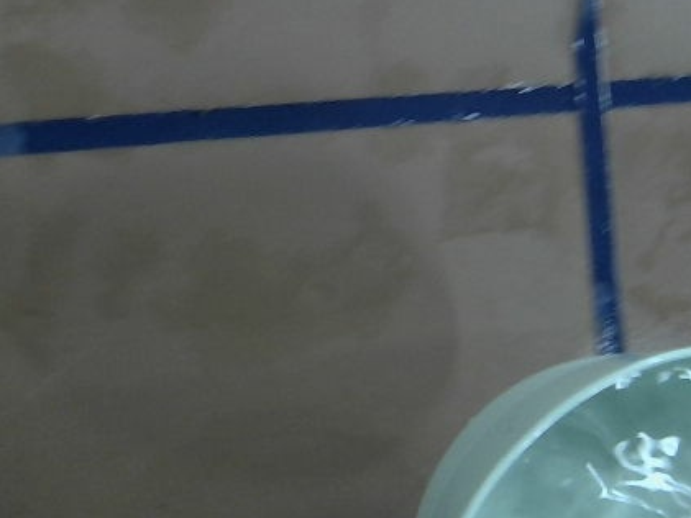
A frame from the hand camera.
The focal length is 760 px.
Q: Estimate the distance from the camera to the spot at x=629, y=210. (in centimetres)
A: 27.1 cm
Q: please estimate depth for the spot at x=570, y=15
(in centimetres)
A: 25.9 cm
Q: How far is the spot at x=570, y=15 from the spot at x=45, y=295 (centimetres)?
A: 19.7 cm
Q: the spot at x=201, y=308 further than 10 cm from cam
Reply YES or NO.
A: YES
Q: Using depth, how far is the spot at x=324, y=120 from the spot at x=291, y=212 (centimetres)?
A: 3.2 cm
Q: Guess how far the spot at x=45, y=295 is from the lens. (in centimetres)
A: 24.3 cm
